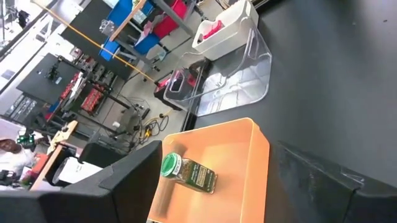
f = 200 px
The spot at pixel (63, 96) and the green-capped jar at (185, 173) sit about 3437 mm from each other.
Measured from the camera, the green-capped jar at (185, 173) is 353 mm away.
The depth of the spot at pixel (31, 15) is 4292 mm.
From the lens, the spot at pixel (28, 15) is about 4270 mm away.
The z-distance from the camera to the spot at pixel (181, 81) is 594 mm.
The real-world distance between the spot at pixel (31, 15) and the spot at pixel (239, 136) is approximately 5800 mm.
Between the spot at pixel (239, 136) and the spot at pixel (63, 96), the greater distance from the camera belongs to the spot at pixel (63, 96).
